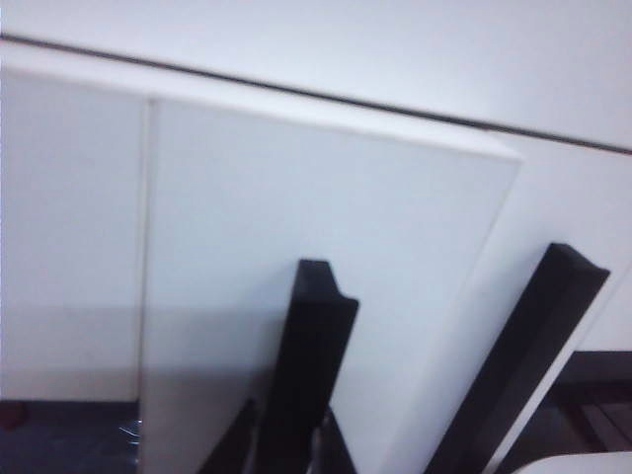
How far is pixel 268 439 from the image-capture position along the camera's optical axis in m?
0.09

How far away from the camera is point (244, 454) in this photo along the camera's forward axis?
8.0 centimetres

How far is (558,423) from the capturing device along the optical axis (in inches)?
7.25

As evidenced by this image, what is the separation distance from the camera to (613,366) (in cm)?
18.4

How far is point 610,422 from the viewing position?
0.627 feet

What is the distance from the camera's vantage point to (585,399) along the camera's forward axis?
0.19m

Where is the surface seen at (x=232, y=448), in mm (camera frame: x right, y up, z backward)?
(-16, -38, -80)

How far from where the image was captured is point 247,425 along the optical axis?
8.6 cm

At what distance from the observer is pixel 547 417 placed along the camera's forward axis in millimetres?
185

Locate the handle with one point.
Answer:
[318, 336]
